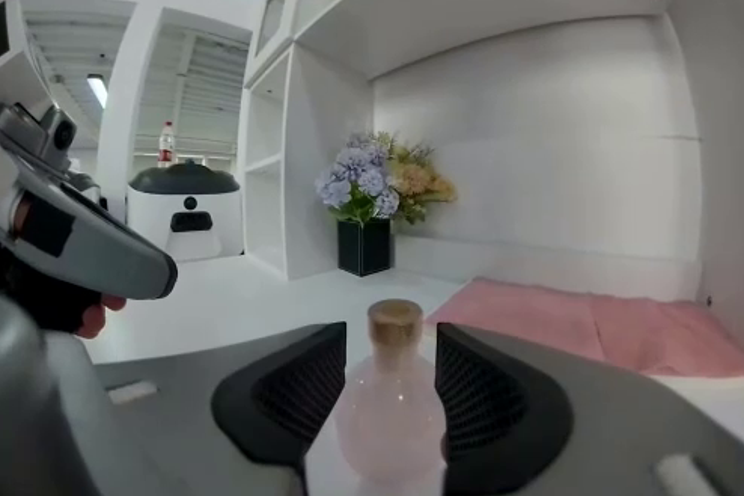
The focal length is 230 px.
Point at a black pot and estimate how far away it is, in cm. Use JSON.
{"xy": [365, 246], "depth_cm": 45.1}
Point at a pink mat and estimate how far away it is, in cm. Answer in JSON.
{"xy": [594, 326], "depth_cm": 20.0}
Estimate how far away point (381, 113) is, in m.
0.547
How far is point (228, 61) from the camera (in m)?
1.740
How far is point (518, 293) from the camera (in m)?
0.317
